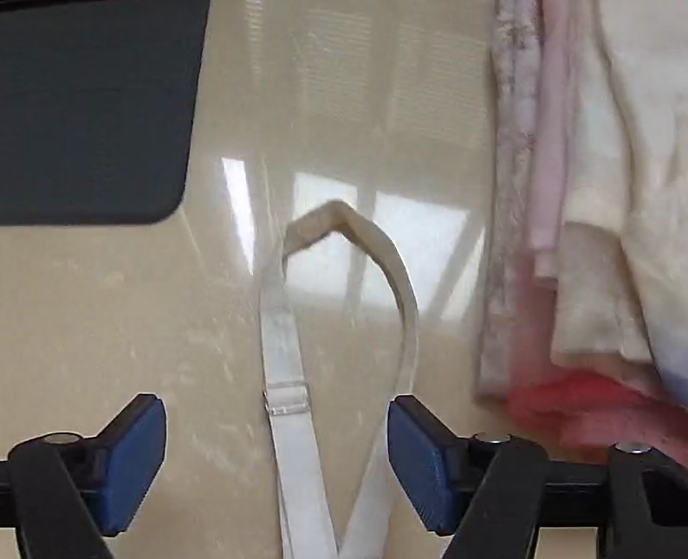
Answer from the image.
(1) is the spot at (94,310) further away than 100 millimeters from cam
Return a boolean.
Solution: True
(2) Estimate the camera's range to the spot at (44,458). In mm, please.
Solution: 83 millimeters.
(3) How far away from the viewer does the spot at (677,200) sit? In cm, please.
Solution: 16.0 centimeters.
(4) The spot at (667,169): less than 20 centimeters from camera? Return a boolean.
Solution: True
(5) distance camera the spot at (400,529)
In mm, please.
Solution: 181 millimeters.
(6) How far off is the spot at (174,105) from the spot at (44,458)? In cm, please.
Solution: 18.0 centimeters.
